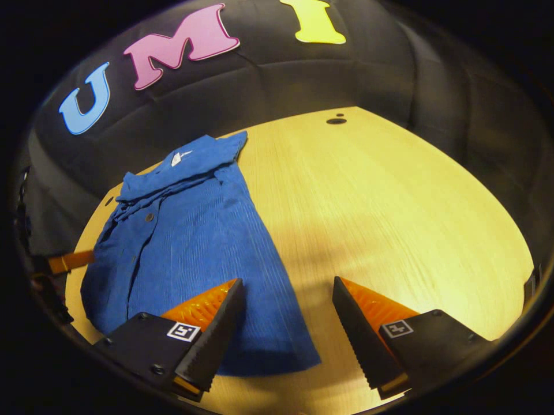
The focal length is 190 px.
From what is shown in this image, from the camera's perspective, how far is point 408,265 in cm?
13.4

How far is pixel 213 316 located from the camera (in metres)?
0.09

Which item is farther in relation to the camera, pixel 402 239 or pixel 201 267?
pixel 201 267

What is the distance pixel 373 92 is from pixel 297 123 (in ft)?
1.12

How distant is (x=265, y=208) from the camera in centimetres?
24.4

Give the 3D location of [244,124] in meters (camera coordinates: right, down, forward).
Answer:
(-0.108, -0.313, 0.549)

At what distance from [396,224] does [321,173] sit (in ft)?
0.47

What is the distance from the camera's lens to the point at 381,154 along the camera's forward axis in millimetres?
270

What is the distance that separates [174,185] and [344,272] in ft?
1.17

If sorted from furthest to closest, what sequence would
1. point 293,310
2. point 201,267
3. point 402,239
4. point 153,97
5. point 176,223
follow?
1. point 153,97
2. point 176,223
3. point 201,267
4. point 402,239
5. point 293,310

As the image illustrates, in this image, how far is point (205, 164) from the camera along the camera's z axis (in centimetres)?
34.7

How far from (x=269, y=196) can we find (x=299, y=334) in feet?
0.66

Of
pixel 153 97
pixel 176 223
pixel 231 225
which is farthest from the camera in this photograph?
pixel 153 97

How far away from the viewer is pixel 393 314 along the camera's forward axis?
7.2cm

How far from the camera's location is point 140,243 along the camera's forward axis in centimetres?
24.6

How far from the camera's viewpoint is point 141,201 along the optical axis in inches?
13.55

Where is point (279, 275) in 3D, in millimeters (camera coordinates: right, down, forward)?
(2, 72, 161)

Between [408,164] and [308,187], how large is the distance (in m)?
0.17

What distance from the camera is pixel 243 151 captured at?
1.354 feet

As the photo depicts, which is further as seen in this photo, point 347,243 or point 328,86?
point 328,86

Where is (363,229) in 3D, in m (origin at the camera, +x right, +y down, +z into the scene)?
(0.092, 0.027, 0.180)

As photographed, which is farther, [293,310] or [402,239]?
[402,239]

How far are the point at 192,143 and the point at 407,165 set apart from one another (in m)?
0.61
